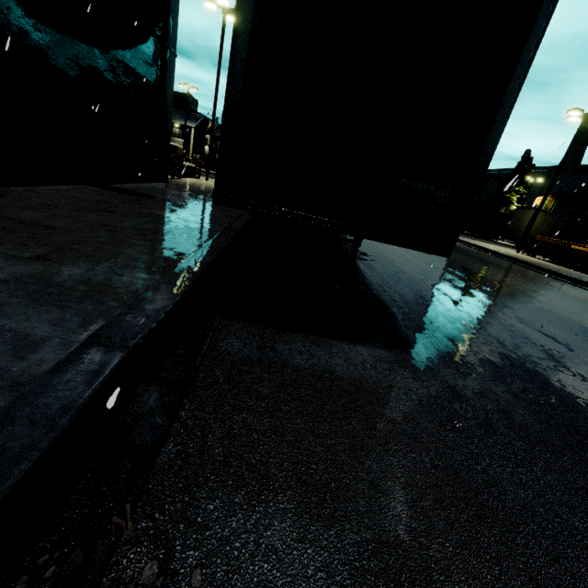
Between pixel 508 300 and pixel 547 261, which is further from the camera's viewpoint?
pixel 547 261

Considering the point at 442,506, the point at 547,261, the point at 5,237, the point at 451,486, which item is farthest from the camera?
the point at 547,261

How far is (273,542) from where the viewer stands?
1.40 m

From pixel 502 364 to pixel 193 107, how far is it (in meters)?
61.1

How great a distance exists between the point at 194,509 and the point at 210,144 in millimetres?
22231

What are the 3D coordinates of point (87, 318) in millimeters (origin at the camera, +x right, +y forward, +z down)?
(-1598, 2277, 189)

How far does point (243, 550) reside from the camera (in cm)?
134

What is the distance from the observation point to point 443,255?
318 cm

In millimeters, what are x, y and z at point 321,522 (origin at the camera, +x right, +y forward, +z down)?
(141, 1527, 1186)

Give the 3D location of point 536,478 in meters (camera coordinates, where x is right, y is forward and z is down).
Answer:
(1.76, 2.14, 1.34)

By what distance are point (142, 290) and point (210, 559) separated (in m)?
2.32

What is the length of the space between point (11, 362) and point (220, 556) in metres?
1.58

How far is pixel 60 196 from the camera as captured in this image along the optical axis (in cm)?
598

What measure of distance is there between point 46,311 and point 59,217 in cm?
325

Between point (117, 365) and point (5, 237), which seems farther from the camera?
point (5, 237)

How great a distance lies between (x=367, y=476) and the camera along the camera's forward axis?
6.04 ft

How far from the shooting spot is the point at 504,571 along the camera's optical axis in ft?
4.93

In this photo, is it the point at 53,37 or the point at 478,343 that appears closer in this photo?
the point at 478,343

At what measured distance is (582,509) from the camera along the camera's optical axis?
6.48 ft

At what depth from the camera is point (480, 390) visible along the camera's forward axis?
10.2 feet

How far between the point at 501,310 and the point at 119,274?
23.6 ft

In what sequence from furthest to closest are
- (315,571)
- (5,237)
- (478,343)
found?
1. (478,343)
2. (5,237)
3. (315,571)

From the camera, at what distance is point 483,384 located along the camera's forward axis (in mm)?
3244
